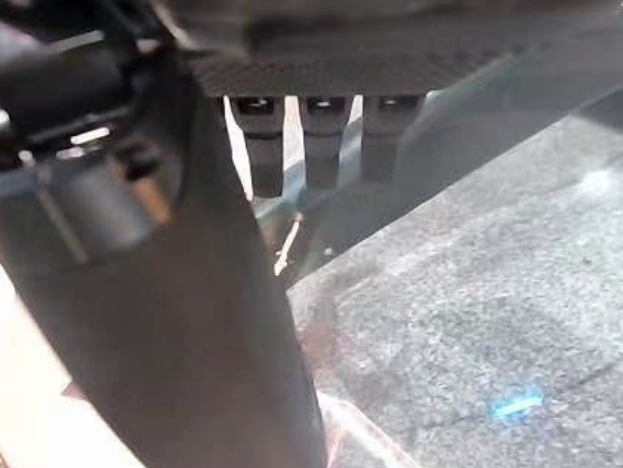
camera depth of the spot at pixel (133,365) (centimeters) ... 7.3
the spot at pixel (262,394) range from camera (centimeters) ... 9.2
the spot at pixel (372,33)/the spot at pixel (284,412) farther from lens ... spot at pixel (284,412)
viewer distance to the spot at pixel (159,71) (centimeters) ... 6.0
